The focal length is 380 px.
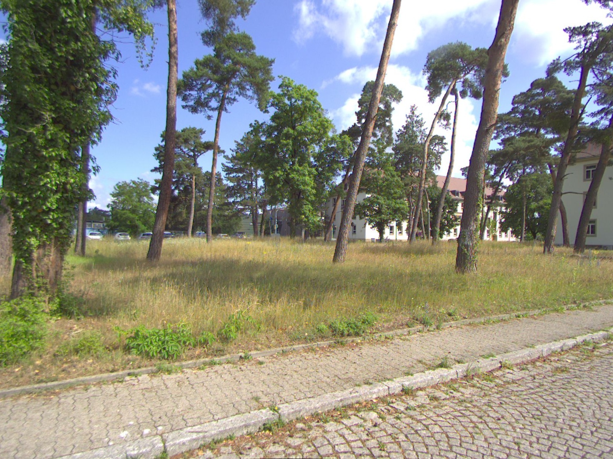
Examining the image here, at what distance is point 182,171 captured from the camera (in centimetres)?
3952

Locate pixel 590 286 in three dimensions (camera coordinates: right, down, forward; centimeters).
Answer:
(729, 141, 995)

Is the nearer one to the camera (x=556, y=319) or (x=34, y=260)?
(x=34, y=260)

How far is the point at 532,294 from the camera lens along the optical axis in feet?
28.1

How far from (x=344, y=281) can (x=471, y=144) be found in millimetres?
5601

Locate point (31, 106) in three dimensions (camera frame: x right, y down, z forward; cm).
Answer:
(-340, -146, 455)

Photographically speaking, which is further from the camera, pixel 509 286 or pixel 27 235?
pixel 509 286

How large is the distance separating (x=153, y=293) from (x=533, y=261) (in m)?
11.8

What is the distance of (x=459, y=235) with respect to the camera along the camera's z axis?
11.1 metres

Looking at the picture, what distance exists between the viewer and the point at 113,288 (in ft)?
22.7

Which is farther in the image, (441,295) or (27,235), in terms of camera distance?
(441,295)

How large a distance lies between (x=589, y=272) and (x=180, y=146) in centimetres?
4041

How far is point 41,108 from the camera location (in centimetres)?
463

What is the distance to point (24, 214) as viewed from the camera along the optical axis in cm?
479

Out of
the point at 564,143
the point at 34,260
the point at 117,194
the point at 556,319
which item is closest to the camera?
the point at 34,260

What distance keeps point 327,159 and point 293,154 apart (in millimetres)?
5985

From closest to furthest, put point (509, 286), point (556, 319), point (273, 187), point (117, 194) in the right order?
point (556, 319), point (509, 286), point (273, 187), point (117, 194)

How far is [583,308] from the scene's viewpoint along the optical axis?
810cm

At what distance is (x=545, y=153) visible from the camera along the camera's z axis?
130 ft

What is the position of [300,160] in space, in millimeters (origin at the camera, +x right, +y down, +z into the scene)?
(-737, -7452, 42755)

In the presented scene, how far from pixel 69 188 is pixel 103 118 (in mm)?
1070

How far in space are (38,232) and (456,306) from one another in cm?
676

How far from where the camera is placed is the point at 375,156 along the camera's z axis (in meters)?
49.2
